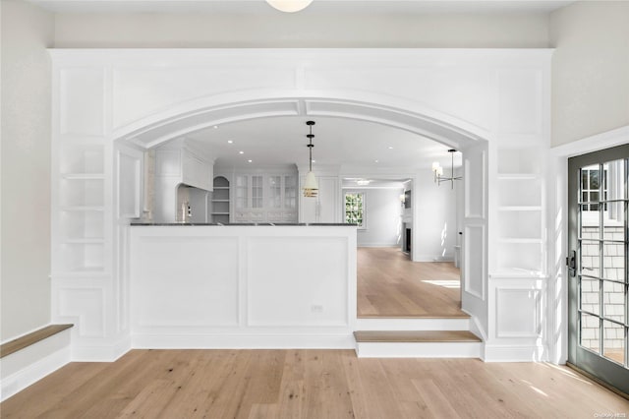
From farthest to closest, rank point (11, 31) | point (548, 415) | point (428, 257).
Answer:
point (428, 257) → point (11, 31) → point (548, 415)

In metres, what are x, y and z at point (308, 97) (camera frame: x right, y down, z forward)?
(-0.06, -1.03, 3.30)

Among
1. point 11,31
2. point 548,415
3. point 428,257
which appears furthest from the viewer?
point 428,257

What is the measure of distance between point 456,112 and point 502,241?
1.26 metres

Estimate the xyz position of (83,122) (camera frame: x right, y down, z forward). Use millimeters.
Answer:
(-2139, -804, 3311)

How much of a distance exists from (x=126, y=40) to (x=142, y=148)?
1.03 meters

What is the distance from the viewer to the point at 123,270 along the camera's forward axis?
346 cm

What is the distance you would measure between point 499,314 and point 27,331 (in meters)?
4.13

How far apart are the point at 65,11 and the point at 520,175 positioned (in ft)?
14.5

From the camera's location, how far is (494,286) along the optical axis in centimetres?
329

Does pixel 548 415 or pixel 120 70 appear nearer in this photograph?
pixel 548 415

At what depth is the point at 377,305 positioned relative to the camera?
4.09 metres

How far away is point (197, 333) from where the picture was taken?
141 inches

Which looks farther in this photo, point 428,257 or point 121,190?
point 428,257

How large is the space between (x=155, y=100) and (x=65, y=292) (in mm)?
1949

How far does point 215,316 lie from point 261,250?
0.80 meters

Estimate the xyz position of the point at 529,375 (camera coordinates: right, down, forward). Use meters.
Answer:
(1.80, 1.39, 3.00)

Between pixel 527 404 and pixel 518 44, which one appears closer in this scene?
pixel 527 404

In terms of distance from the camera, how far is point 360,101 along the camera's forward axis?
130 inches

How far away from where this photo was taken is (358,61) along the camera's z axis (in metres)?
3.28

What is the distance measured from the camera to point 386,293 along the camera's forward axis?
478cm

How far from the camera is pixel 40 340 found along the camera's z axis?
294 centimetres

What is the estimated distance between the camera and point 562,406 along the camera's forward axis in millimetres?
2514
